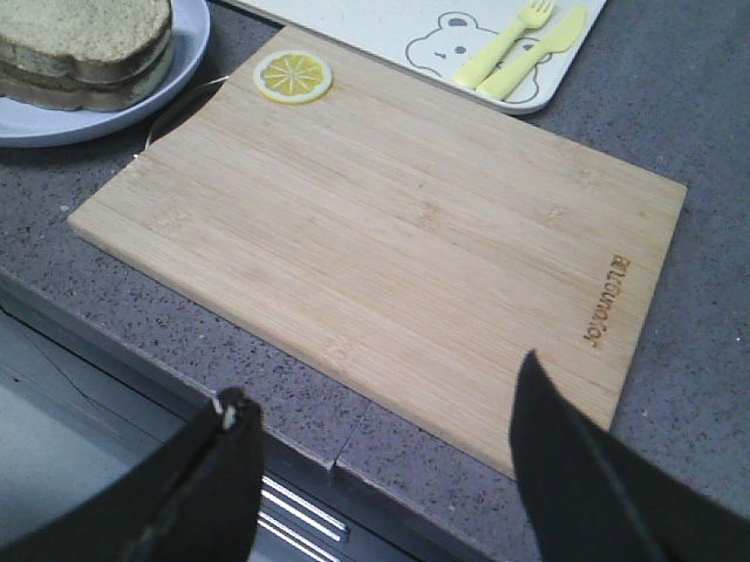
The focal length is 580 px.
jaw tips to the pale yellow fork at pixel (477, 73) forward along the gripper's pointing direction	15.3in
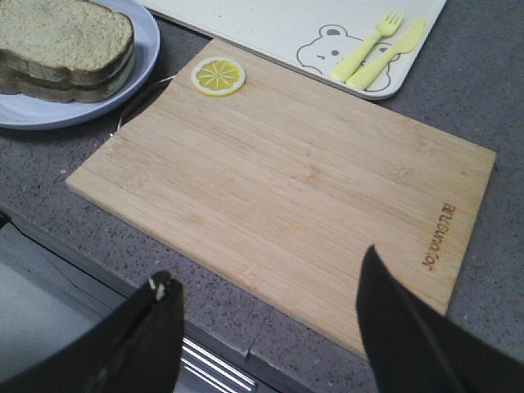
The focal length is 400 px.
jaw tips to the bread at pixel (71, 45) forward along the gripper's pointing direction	12.7in
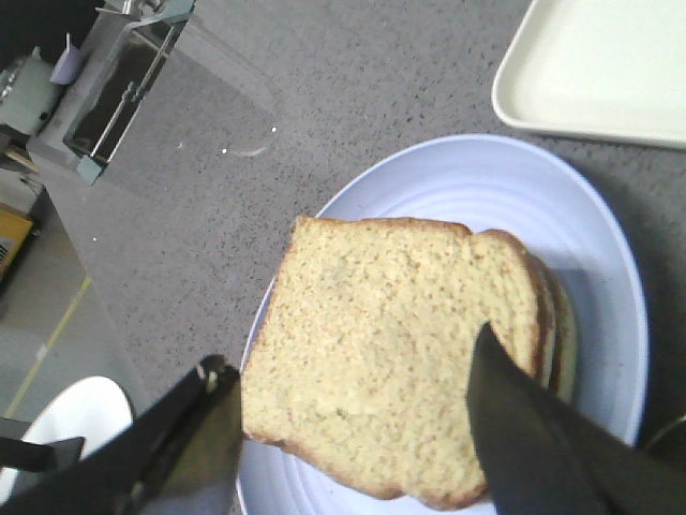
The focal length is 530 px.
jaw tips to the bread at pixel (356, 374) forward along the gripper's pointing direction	3.4in
